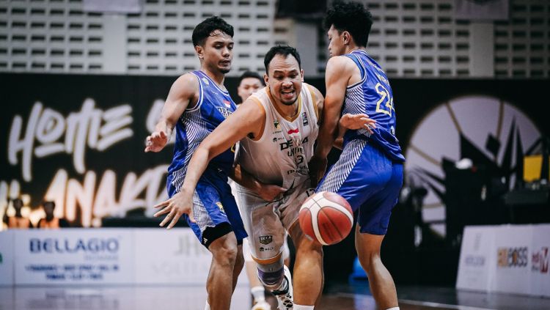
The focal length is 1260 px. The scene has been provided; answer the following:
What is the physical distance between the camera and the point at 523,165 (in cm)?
1819

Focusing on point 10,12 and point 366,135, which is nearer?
point 366,135

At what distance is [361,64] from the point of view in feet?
25.9

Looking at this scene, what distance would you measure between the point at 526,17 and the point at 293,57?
1891 centimetres

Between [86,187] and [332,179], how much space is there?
55.4 ft

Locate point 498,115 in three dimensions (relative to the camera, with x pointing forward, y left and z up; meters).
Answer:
(25.13, -4.46, 0.79)

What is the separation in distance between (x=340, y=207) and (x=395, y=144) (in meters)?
0.94

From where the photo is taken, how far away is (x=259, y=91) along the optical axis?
318 inches

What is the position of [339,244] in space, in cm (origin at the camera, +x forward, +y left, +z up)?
(2312, -119, -164)

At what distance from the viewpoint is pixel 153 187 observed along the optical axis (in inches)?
954

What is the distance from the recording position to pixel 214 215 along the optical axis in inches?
313

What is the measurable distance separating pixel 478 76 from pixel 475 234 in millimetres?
8695

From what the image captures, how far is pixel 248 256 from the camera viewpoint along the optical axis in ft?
38.6

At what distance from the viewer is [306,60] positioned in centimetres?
2435

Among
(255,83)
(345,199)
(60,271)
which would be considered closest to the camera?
(345,199)

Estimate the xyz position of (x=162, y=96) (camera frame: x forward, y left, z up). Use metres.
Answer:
(24.35, 2.18, 1.13)

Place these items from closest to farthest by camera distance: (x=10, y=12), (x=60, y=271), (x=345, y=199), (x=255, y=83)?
1. (x=345, y=199)
2. (x=255, y=83)
3. (x=60, y=271)
4. (x=10, y=12)

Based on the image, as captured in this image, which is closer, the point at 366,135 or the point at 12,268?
the point at 366,135

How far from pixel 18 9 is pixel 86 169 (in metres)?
3.55

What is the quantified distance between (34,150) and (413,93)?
7.45 m

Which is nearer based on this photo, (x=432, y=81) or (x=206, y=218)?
(x=206, y=218)

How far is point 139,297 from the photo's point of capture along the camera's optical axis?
15286mm

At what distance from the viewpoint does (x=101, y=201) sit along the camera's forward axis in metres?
24.1
